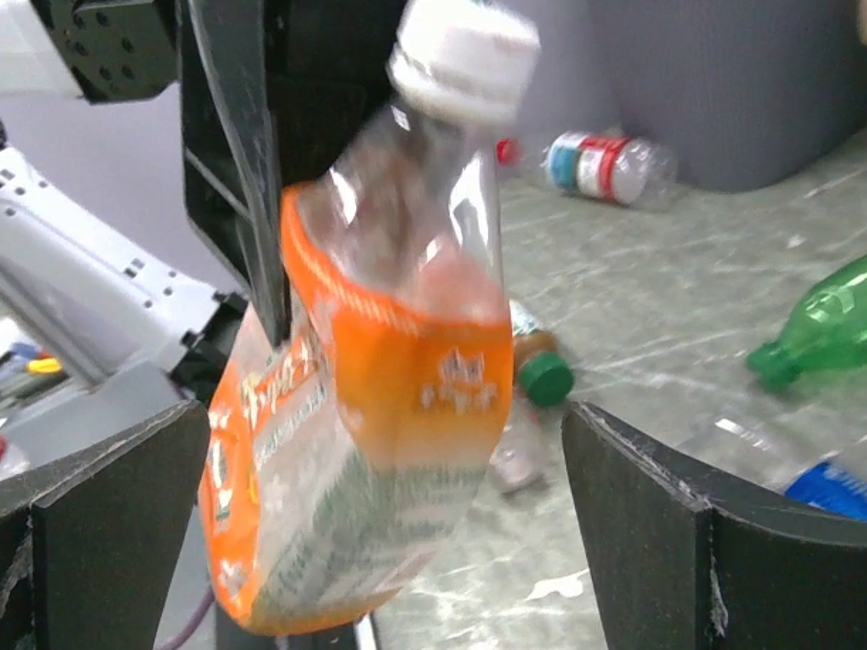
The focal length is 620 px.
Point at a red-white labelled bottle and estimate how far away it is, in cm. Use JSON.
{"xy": [613, 169], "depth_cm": 60.9}
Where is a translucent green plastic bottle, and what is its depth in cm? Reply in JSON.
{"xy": [860, 312], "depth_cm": 39.0}
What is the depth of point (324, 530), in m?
0.15
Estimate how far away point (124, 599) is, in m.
0.10
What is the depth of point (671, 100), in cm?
56.9
